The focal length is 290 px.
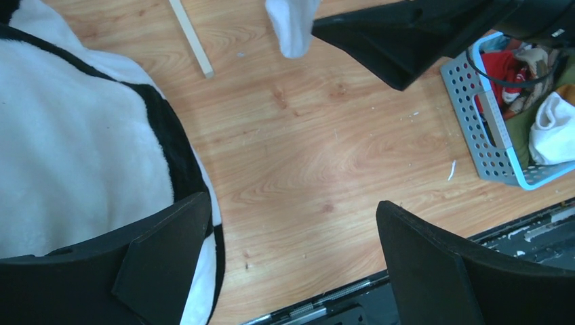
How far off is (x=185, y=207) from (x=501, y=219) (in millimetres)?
526

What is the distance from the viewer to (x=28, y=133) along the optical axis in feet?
0.352

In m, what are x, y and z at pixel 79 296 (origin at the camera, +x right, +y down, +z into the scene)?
(-0.045, 0.028, 0.061)

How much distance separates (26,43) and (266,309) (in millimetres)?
382

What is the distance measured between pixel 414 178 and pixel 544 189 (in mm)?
243

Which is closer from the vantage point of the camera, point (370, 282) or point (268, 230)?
point (268, 230)

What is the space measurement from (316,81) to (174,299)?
1.190ft

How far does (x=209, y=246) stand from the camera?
30.5 centimetres

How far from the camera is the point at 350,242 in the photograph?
0.427m

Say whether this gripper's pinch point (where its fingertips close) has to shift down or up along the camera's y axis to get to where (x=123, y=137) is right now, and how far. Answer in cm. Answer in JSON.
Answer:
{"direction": "up", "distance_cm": 3.5}

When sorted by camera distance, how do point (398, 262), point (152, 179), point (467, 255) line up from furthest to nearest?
point (152, 179) → point (398, 262) → point (467, 255)

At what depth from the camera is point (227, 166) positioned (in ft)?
1.304

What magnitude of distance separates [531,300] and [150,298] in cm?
9.8

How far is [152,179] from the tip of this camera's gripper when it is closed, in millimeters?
104

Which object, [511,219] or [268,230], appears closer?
[268,230]

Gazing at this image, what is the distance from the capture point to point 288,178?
1.352ft

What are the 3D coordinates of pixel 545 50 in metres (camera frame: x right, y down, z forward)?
(0.347, -0.158, 0.397)

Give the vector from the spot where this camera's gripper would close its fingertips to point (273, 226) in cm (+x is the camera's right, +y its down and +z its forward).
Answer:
(-2.6, 6.6, 25.9)

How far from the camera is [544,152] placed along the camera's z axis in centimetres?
39.9

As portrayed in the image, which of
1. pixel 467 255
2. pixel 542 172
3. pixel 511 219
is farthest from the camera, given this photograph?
pixel 511 219

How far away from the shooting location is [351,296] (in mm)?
429

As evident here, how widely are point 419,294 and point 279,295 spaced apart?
34.8cm

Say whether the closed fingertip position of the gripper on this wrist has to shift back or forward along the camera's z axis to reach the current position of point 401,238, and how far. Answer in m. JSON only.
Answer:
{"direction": "back", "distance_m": 0.035}

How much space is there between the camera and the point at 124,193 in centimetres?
15.7

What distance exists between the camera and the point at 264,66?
40.7 centimetres

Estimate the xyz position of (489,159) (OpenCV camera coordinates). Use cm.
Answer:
(28.7, -0.9, 42.2)

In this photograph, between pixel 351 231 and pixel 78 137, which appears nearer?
pixel 78 137
